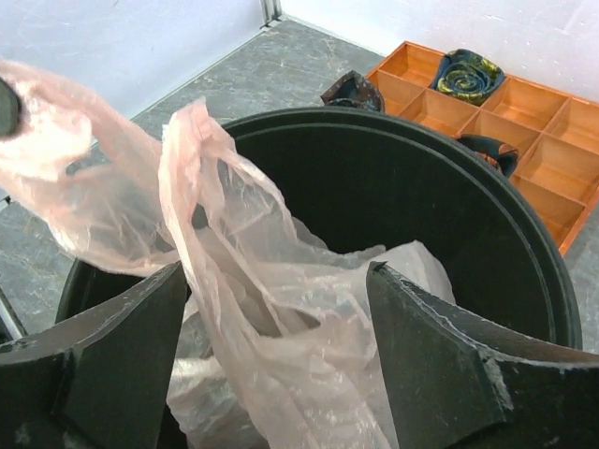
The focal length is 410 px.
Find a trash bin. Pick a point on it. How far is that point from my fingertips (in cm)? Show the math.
Where the fingertips would meet: pixel (275, 271), depth ≈ 15.0 cm
Trash bin: pixel (382, 182), depth ≈ 26.9 cm
Ahead = object depth - fingertip depth = 26.9 - 15.0 = 11.9 cm
Right of the fingertips ≈ 7.0 cm
Down from the fingertips ≈ -4.5 cm
Total distance = √(ahead² + right² + down²) = √(11.9² + 7.0² + (-4.5)²) = 14.5 cm
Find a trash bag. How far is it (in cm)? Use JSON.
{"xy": [315, 378], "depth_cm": 17.7}
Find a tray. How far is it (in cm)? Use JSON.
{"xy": [572, 135], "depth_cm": 54.0}
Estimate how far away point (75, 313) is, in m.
0.201
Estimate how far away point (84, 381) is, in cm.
7.0
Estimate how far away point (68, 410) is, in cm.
6.5
